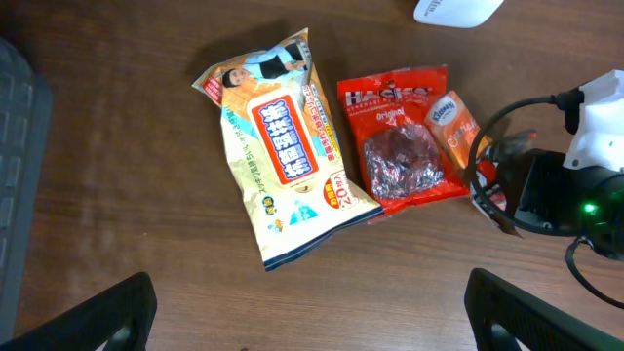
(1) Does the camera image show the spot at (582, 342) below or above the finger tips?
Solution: The spot at (582, 342) appears below the finger tips in the camera image.
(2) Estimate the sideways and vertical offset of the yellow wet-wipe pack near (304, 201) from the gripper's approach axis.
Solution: Go 0.8 centimetres left and 9.6 centimetres down.
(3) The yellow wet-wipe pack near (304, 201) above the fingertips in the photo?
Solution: Yep.
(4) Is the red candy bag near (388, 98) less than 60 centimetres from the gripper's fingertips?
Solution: yep
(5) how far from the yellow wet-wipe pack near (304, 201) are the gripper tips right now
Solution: My estimate: 23.4 centimetres.
